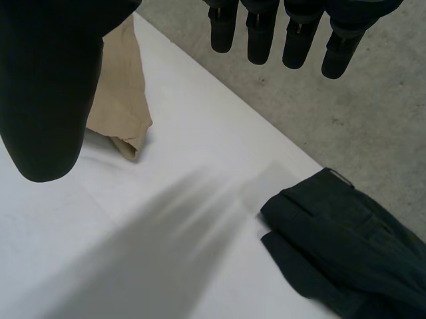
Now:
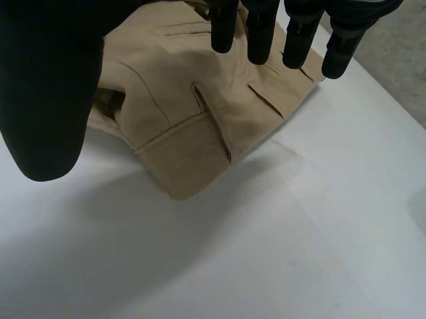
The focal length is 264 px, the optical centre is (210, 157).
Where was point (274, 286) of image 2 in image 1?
[50, 304]
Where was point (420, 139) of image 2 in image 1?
[265, 133]
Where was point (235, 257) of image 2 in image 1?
out of view
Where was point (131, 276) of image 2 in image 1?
out of view
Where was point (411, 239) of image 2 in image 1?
[237, 221]
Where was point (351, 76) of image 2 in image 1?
[201, 87]
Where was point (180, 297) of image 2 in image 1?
out of view
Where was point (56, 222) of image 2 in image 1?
out of view
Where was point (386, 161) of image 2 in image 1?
[223, 157]
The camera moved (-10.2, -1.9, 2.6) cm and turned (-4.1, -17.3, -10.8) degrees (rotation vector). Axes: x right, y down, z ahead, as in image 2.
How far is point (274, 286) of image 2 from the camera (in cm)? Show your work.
In image 1: (50, 304)
Lens distortion: small
Without the rotation = (50, 304) rotated by (4.1, 17.3, 10.8) degrees = (129, 243)
Shift in x = 129 - 274 = -145 px
Pixels from centre = 129 - 210 = -81 px
Depth = (focal length × move right - pixels from centre × move ahead) / shift = (264 × (-10.2) - (-81) × 2.6) / (-145) = (-2692.8 - (-210.6)) / (-145) = -2482.2 / (-145) = 17.1 cm
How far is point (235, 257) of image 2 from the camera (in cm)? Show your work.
In image 1: out of view, so can't triangulate
Depth ≈ 16.8 cm
